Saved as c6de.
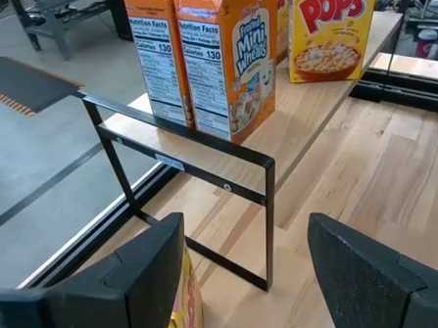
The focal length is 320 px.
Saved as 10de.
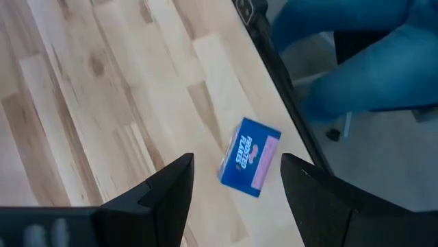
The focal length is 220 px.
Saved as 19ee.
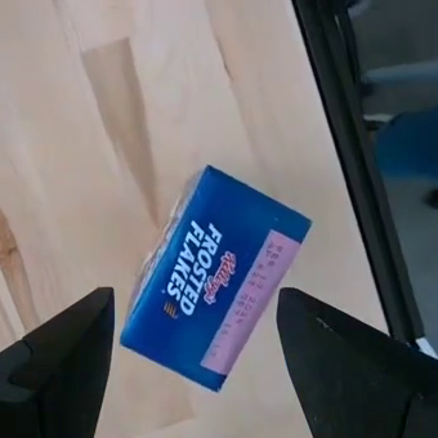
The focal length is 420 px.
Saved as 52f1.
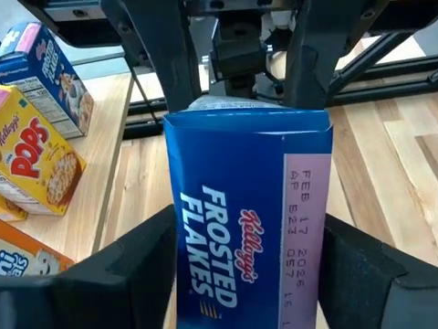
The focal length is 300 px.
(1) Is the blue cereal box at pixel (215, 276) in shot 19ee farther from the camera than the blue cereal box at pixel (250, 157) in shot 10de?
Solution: nope
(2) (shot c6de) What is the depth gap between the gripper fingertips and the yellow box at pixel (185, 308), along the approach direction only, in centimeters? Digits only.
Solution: 8.8
